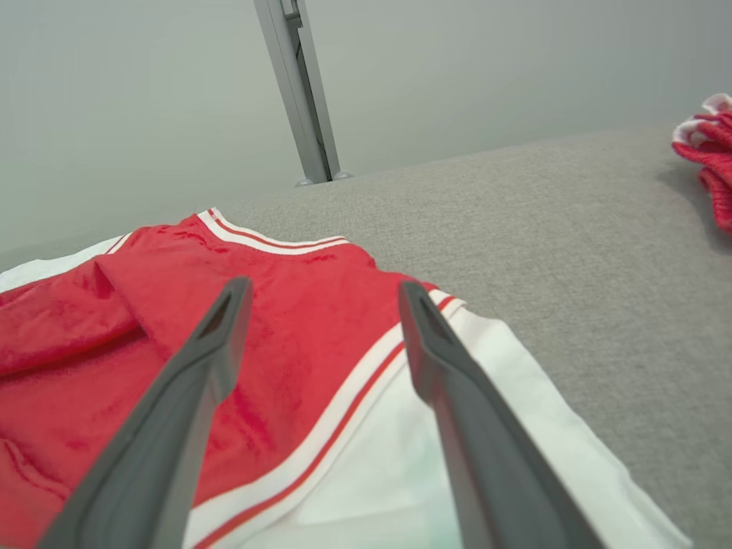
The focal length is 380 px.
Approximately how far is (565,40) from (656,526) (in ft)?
1.95

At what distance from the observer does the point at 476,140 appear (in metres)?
0.61

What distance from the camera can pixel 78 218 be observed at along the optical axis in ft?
2.20

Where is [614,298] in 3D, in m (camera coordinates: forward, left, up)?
(0.182, -0.114, -0.011)

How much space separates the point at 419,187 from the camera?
1.009 feet

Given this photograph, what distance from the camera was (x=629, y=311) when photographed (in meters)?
0.17

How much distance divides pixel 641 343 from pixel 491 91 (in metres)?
0.50

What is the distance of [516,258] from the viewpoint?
8.37 inches

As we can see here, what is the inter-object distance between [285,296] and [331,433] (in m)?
0.09

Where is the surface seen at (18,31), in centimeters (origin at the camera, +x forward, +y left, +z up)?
(47.7, 51.4, 36.2)

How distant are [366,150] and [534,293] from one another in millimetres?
480

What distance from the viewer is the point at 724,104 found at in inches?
9.17

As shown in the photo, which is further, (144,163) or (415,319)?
(144,163)

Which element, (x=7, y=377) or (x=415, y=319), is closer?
(x=415, y=319)

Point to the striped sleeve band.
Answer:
(347, 412)

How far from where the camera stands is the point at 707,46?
20.66 inches

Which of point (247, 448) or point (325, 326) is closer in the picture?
point (247, 448)

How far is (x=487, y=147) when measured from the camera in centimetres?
61.2
